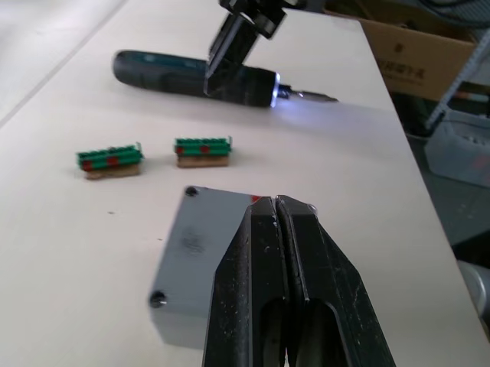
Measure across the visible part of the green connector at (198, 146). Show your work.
Physical size ≈ 4.7 cm
Endpoints: (174, 147), (230, 146)
Size in the image = √((230 − 174)² + (147 − 146)²) = 56 px
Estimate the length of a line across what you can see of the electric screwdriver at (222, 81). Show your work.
Physical size ≈ 24.8 cm
Endpoints: (112, 65), (336, 99)
Size in the image = √((336 − 112)² + (99 − 65)²) = 227 px
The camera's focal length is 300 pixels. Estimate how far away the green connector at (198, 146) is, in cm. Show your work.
Depth = focal length × physical size ÷ size in the image = 300 × 4.7 ÷ 56 = 25.2 cm
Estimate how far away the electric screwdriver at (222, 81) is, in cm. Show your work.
Depth = focal length × physical size ÷ size in the image = 300 × 24.8 ÷ 227 = 32.8 cm
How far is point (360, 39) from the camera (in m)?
0.477
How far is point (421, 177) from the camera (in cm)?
28.5
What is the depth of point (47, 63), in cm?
34.0
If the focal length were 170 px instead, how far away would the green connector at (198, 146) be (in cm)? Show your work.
Depth = focal length × physical size ÷ size in the image = 170 × 4.7 ÷ 56 = 14.3 cm
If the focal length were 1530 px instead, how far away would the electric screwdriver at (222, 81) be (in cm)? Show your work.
Depth = focal length × physical size ÷ size in the image = 1530 × 24.8 ÷ 227 = 167.2 cm
